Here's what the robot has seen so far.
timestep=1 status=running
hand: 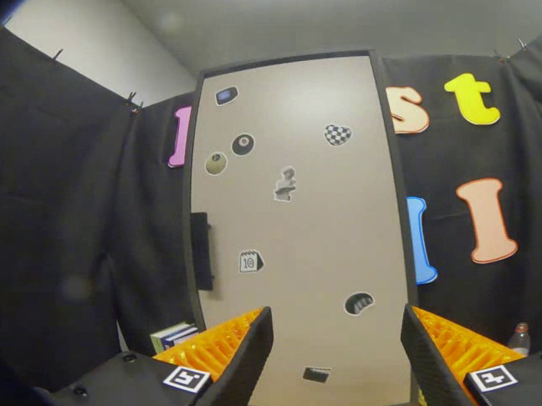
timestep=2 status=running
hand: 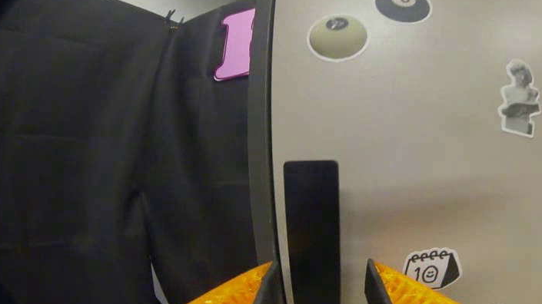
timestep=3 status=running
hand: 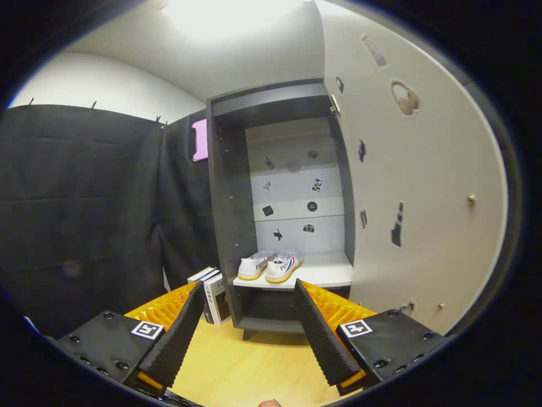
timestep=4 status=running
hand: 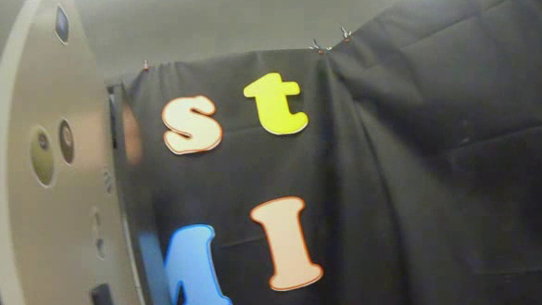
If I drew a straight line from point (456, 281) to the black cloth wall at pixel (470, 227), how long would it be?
177mm.

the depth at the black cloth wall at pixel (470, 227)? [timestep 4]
677mm.

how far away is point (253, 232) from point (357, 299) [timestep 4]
373mm.

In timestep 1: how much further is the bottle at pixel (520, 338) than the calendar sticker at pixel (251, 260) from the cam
94mm.

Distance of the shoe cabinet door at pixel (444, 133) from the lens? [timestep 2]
135mm.

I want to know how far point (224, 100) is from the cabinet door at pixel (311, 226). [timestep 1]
340mm.

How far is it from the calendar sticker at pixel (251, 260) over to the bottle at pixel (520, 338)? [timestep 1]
984mm.

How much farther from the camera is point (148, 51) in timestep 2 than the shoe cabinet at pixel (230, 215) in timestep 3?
169mm.

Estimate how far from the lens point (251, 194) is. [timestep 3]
718mm.

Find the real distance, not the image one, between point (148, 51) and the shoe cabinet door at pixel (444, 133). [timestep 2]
832mm.

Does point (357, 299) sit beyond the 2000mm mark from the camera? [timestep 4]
No.

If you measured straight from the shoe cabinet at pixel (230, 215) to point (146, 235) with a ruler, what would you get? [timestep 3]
681mm.

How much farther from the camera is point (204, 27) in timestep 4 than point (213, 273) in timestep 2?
505mm.

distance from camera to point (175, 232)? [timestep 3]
914mm.

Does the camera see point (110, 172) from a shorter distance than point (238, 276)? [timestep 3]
No.

